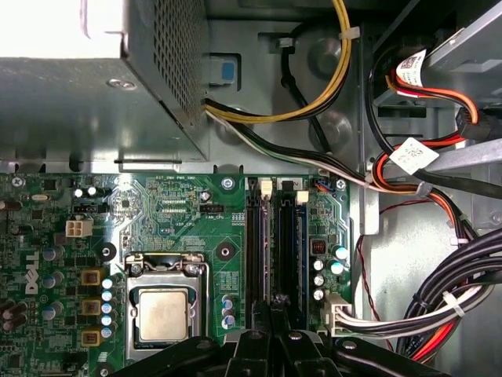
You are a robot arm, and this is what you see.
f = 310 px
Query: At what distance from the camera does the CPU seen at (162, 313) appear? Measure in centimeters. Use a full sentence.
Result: Relative to the camera, the CPU seen at (162, 313) sits at a depth of 19.0cm.
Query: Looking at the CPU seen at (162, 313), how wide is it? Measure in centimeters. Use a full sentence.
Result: The CPU seen at (162, 313) is roughly 3.1cm across.
